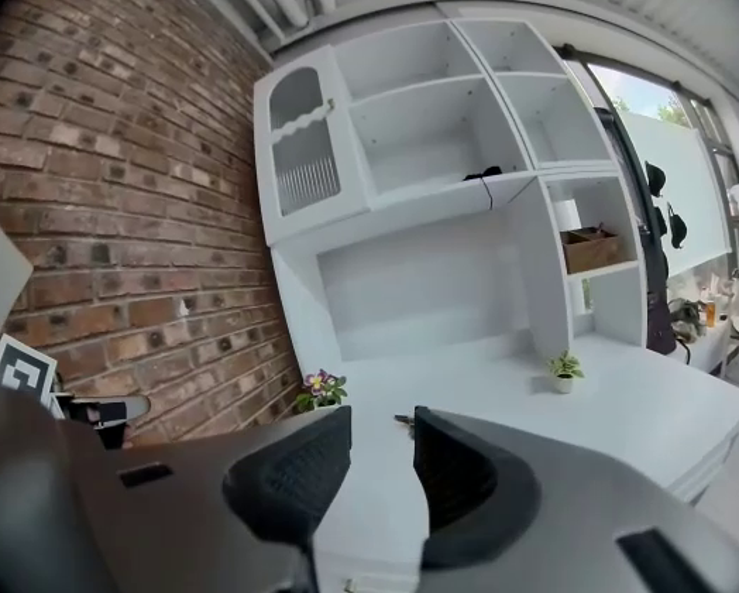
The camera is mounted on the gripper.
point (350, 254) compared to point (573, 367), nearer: point (573, 367)
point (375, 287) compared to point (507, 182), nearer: point (507, 182)
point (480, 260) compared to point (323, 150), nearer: point (323, 150)
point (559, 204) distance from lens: 56.2 cm
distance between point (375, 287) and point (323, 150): 50.1 cm
